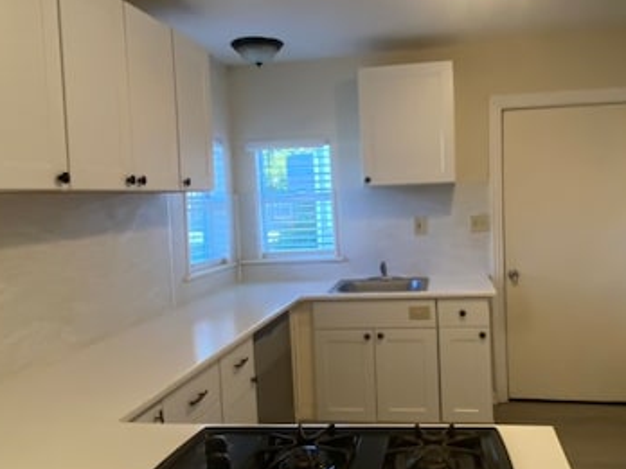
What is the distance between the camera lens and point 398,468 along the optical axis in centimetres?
113

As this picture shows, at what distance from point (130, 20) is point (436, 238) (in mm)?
2192

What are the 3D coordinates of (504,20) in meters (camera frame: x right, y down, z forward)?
(1.07, -1.19, 2.93)

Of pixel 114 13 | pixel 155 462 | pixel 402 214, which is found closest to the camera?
pixel 155 462

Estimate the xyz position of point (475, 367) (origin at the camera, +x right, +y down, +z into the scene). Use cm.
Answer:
(92, 74, 299)

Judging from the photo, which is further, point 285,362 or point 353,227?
point 353,227

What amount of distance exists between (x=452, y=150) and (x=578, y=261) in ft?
3.59

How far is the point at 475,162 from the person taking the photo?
11.3ft

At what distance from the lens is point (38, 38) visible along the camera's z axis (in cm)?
171

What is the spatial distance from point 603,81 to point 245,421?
2.79 meters

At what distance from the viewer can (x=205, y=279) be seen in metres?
3.44

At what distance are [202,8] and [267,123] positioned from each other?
1157 mm

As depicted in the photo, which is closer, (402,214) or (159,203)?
(159,203)

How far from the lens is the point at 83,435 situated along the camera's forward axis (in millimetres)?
1410

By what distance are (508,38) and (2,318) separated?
118 inches

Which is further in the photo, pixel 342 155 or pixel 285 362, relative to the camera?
pixel 342 155

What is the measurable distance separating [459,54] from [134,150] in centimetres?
216

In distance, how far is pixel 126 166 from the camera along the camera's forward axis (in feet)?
7.12

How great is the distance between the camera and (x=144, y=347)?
2.25 metres

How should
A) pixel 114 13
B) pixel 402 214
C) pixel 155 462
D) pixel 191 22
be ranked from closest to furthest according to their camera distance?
pixel 155 462 → pixel 114 13 → pixel 191 22 → pixel 402 214

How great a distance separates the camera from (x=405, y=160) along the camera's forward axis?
327 cm

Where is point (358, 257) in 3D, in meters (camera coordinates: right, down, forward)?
(0.32, 0.16, 3.70)

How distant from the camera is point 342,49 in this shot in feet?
11.3
